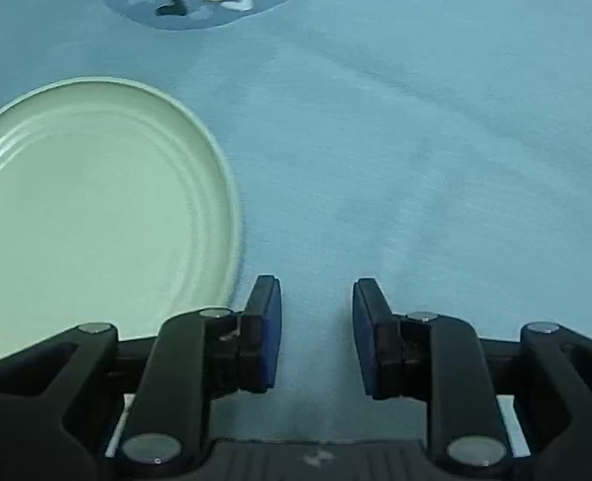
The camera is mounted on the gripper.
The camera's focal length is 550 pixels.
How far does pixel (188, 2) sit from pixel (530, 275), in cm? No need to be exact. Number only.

21

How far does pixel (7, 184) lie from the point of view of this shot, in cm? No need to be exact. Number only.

23

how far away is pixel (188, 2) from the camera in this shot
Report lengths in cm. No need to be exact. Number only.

26

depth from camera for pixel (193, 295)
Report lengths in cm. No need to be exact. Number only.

21

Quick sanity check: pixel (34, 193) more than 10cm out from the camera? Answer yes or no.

yes

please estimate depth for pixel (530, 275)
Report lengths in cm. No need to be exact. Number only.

21

